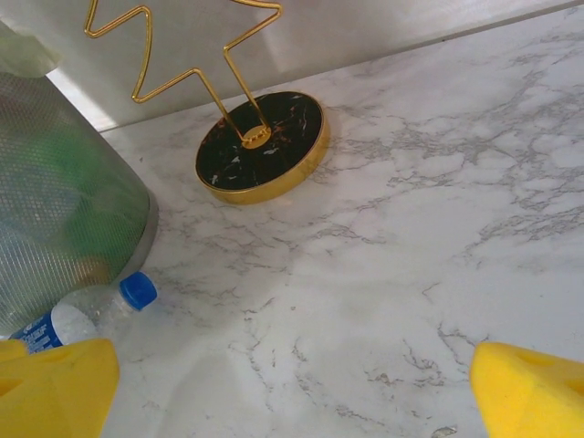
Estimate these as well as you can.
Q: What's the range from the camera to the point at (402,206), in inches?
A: About 11.8 inches
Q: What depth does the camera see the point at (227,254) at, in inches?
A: About 13.3 inches
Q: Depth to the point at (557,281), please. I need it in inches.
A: About 8.9 inches
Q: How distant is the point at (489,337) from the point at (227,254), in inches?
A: About 8.7 inches
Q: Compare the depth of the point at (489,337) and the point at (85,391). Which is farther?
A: The point at (489,337)
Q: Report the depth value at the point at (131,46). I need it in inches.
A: About 18.3 inches
